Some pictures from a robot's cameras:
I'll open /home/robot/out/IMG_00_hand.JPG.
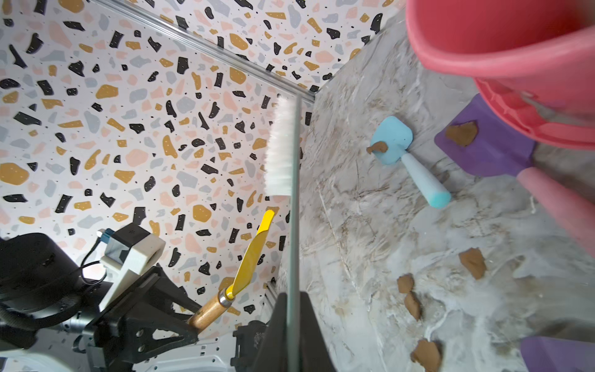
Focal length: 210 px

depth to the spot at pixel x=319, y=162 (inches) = 25
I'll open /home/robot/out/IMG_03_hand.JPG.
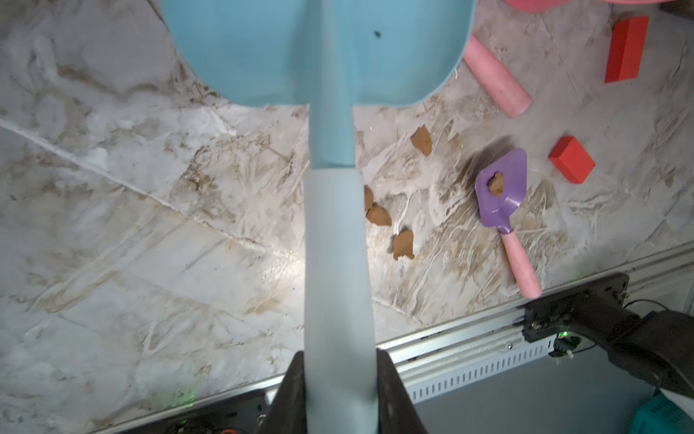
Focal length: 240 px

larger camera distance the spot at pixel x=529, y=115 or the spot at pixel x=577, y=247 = spot at pixel x=577, y=247
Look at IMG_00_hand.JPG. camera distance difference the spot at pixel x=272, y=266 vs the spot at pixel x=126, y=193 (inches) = 6
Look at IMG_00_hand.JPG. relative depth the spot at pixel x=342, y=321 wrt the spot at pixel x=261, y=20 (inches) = -9
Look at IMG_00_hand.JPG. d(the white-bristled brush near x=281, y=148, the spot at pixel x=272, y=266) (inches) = 30
